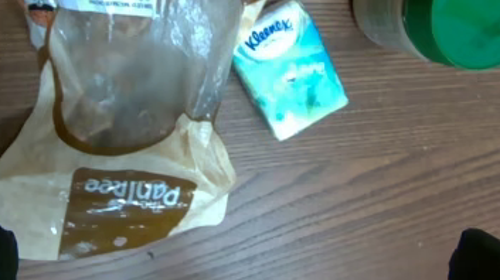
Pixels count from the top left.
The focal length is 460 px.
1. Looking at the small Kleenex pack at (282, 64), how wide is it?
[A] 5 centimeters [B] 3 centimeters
A
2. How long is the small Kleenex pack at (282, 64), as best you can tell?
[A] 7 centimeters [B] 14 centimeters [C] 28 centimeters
A
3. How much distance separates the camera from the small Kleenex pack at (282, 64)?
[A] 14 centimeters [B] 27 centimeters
B
